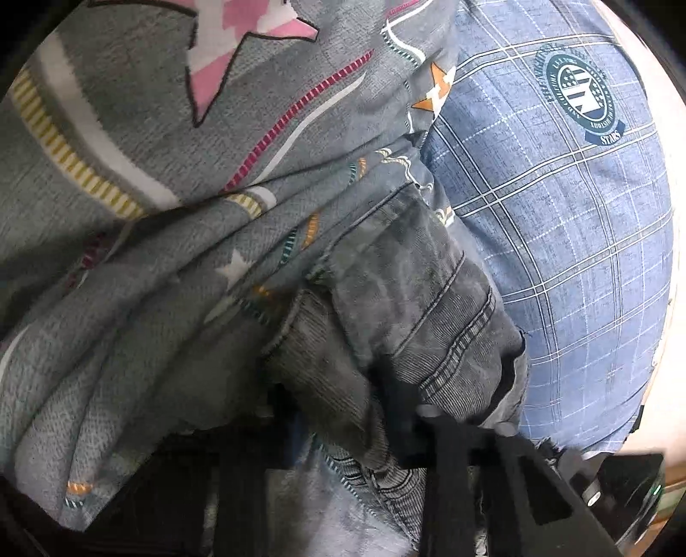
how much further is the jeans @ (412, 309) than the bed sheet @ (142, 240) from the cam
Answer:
7.0 cm
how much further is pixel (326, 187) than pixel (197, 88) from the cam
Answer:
8.0 cm
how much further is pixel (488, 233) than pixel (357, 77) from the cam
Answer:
20.3 cm
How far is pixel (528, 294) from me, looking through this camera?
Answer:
32.7 cm
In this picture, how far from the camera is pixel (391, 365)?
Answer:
10.8 cm
